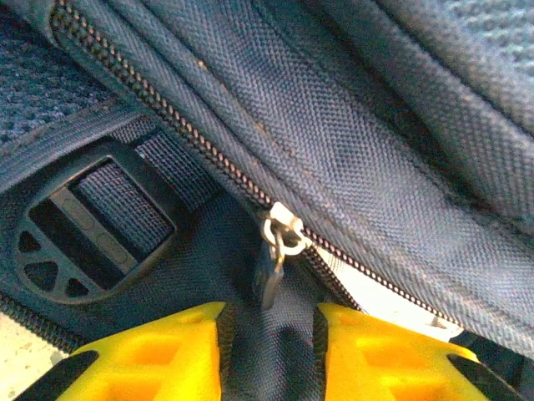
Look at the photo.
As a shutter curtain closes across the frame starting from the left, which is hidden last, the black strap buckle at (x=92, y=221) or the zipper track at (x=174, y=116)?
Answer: the zipper track
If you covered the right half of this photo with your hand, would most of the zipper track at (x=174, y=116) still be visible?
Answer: yes
